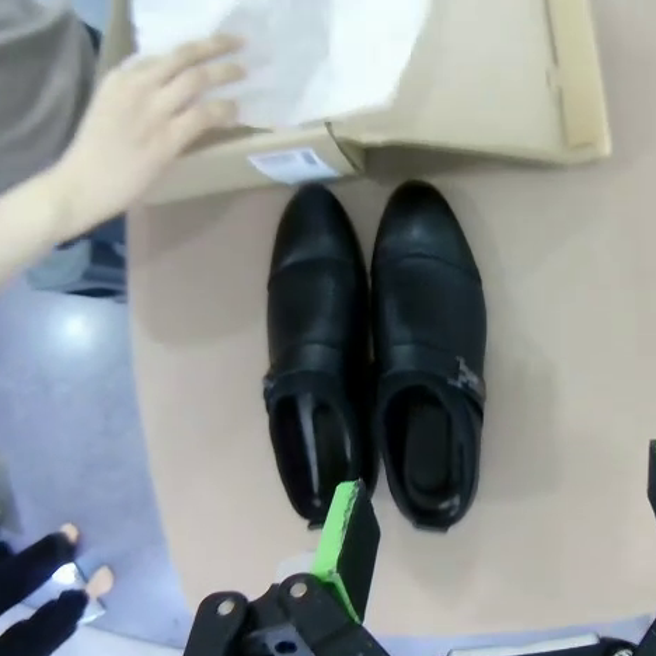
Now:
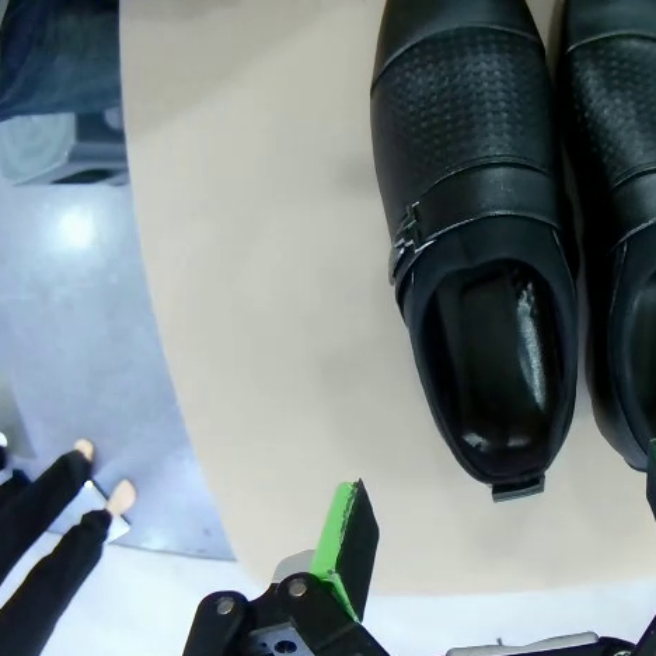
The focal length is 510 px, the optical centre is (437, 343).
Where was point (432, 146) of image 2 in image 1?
[286, 329]
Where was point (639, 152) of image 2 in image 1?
[395, 330]
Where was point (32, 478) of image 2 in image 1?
[16, 551]
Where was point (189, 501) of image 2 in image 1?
[162, 593]
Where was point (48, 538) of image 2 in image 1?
[24, 609]
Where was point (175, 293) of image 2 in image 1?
[155, 400]
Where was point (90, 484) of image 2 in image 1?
[71, 566]
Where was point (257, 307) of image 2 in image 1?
[204, 414]
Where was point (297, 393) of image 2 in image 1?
[226, 471]
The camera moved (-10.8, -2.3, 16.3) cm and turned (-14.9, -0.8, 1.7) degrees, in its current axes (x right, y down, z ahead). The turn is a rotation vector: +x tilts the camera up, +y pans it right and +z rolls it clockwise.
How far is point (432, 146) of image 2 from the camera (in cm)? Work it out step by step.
In image 1: (286, 329)
Lens distortion: too large to triangulate
Estimated depth: about 19.7 cm
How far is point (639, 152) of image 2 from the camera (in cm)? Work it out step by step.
In image 1: (395, 330)
Lens distortion: too large to triangulate
Estimated depth: about 18.9 cm
